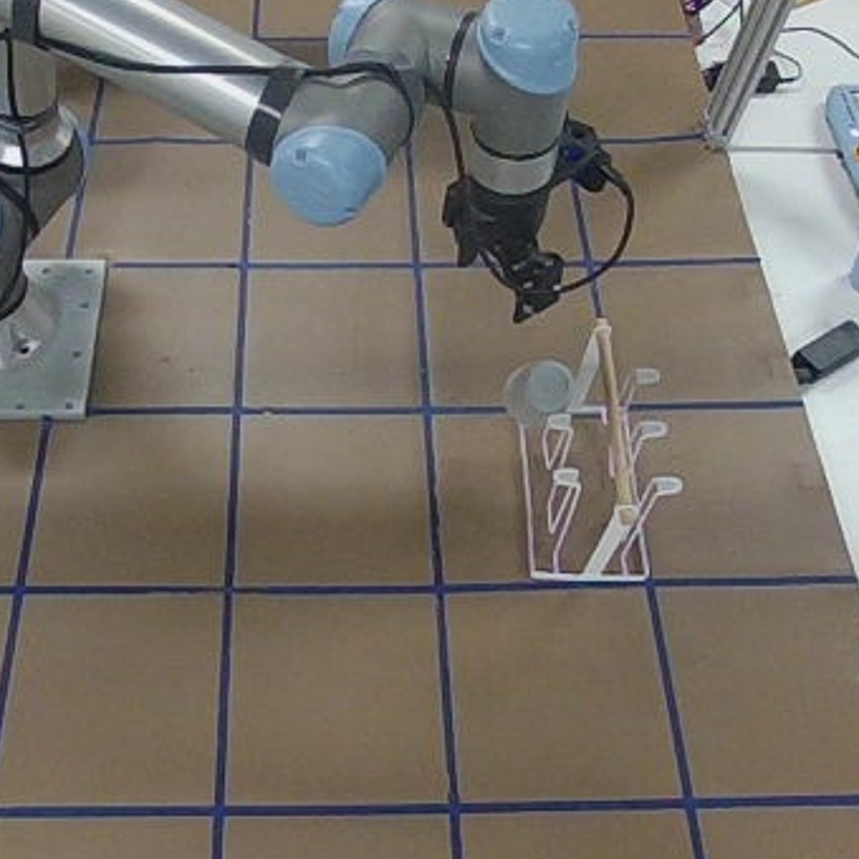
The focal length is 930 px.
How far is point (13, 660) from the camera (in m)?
1.02
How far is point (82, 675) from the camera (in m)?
1.01
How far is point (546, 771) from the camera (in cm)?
95.7
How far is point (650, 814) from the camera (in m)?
0.94
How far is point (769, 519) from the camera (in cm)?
109.4
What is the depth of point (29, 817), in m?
0.94
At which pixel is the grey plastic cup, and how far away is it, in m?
(539, 390), 1.013 m
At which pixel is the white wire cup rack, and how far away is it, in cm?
(587, 496), 111.0 cm
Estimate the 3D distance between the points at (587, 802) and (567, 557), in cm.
26.8
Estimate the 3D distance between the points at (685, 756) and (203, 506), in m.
0.59
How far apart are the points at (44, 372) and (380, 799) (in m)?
0.66
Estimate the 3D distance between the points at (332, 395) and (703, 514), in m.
0.47
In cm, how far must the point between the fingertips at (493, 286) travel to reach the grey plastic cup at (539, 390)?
12.6
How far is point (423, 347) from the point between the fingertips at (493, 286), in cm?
25.9
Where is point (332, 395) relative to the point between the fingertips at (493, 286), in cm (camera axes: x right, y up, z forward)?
-16.7, -9.9, 21.6
